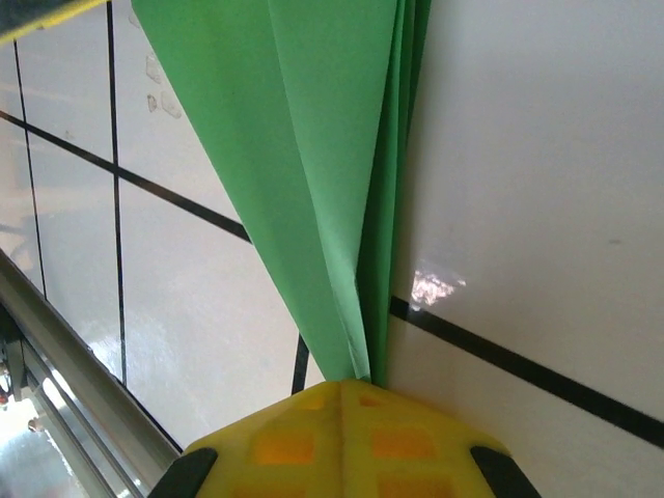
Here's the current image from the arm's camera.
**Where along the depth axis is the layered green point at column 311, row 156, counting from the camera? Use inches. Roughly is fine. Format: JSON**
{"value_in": 3}

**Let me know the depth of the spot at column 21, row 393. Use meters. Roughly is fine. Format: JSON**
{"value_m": 0.32}

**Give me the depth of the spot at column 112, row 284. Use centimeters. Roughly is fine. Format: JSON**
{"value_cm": 17}

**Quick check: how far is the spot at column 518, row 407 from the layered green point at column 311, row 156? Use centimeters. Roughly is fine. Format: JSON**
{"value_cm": 6}

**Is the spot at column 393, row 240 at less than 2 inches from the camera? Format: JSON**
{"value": false}

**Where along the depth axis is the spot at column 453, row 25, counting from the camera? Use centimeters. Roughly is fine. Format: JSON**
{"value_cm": 6}

